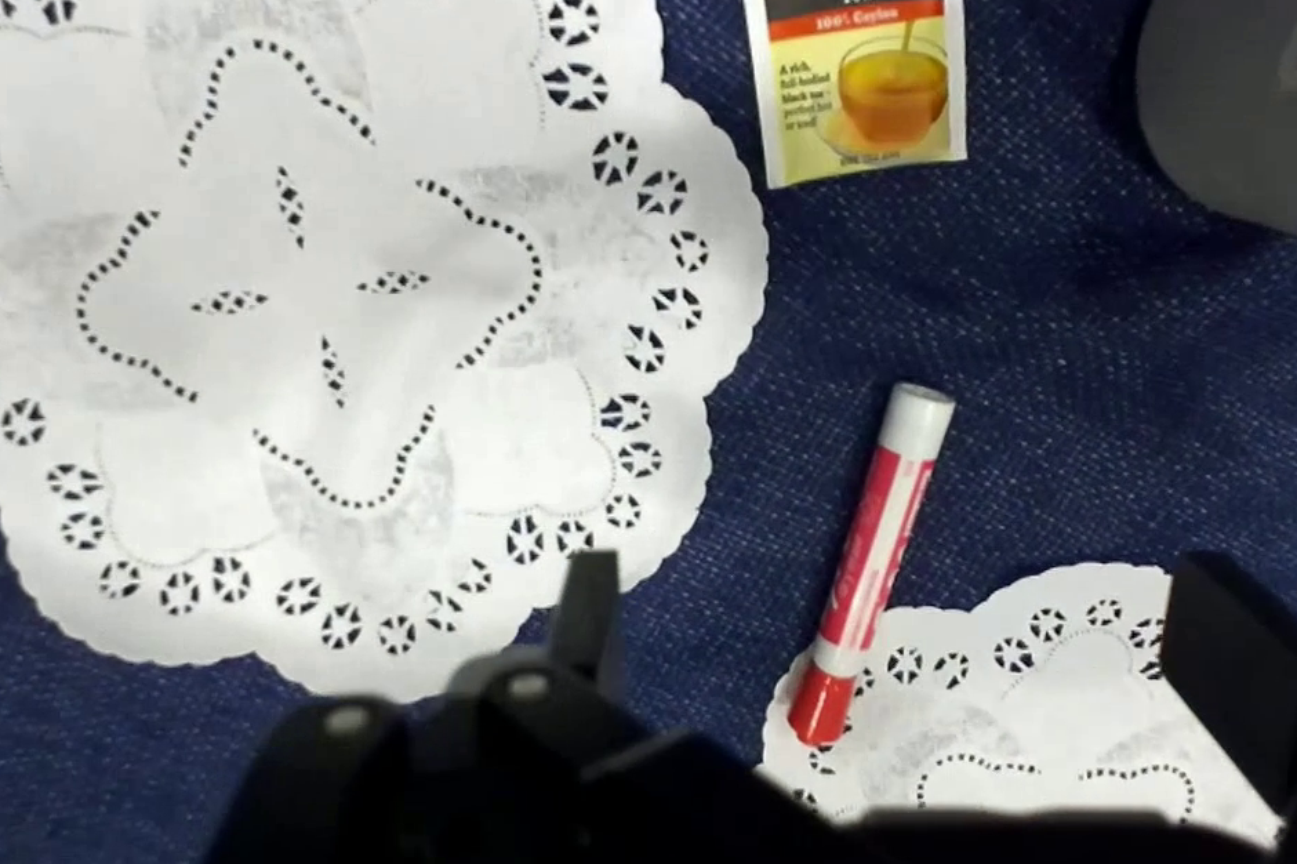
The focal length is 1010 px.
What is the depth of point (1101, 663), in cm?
33.2
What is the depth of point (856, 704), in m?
0.328
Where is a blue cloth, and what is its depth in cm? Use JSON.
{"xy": [1276, 399], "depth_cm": 31.1}
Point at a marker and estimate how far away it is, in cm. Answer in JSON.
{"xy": [921, 410], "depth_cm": 28.2}
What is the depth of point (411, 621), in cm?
30.6
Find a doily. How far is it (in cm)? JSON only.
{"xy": [295, 286], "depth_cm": 27.2}
